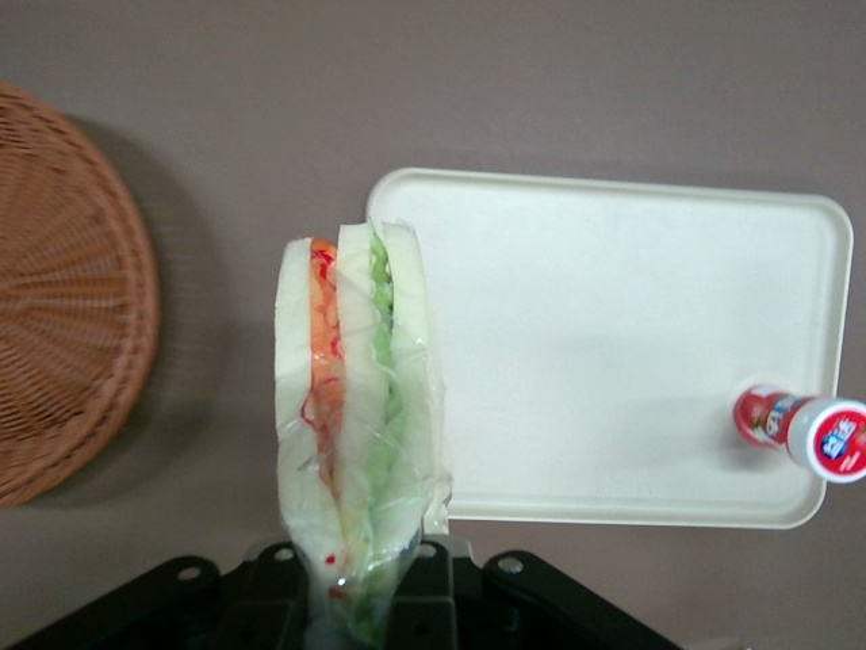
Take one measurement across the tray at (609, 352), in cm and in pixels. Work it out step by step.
Physical size ≈ 26.8 cm
Edges: (589, 523), (613, 184)
Size in the image = √((613 - 589)² + (523 - 184)²) = 340 px
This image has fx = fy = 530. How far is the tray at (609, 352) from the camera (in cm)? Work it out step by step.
Distance = focal length · physical size / size in the image = 530 · 26.8 / 340 = 41.8 cm
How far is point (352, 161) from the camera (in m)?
0.397
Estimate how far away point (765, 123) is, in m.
0.406
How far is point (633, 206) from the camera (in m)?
0.406
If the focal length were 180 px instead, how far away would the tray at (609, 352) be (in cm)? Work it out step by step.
Distance = focal length · physical size / size in the image = 180 · 26.8 / 340 = 14.2 cm
